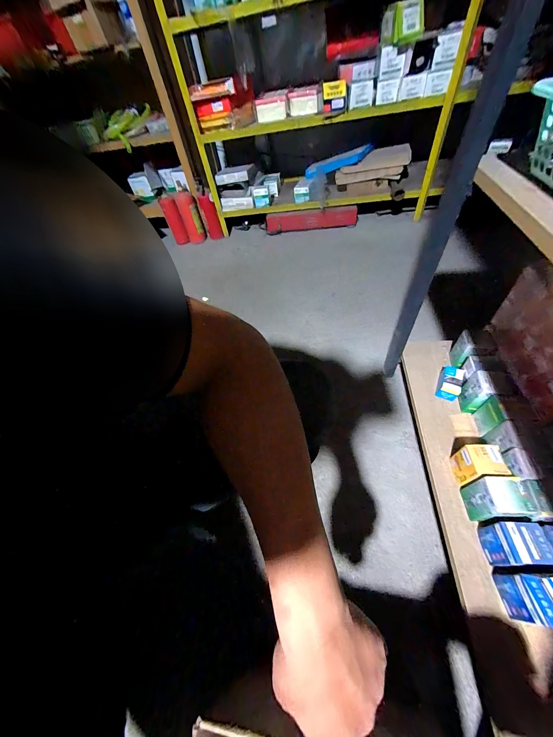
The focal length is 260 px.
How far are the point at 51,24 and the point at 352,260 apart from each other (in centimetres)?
149.6

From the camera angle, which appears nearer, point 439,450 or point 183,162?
point 439,450

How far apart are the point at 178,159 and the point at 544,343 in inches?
63.00

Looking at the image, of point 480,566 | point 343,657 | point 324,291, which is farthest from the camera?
point 324,291

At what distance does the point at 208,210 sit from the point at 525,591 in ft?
5.26

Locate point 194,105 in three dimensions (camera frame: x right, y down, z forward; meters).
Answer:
(-0.326, -1.046, 1.023)

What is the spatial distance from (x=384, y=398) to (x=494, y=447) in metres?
0.28

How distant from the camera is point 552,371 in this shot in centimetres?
39.2

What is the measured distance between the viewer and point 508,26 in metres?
0.79

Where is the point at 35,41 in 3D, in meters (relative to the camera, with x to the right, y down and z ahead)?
(-1.063, -1.441, 1.136)

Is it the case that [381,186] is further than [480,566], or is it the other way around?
[381,186]

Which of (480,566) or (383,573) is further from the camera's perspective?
(383,573)

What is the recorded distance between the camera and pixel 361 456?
0.59 meters

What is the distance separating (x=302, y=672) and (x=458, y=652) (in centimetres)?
41.0

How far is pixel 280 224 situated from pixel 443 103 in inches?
28.75

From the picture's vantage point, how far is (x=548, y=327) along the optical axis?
0.40 m

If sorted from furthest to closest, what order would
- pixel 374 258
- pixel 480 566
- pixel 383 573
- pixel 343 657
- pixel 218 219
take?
pixel 218 219 > pixel 374 258 > pixel 383 573 > pixel 480 566 > pixel 343 657

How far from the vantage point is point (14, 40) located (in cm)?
116.9

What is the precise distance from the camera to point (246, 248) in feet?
4.38

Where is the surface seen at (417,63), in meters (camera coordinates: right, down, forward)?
(0.489, -1.057, 0.893)

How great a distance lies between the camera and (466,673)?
0.38m

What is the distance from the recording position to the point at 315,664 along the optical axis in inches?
6.72

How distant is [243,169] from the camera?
1.22m
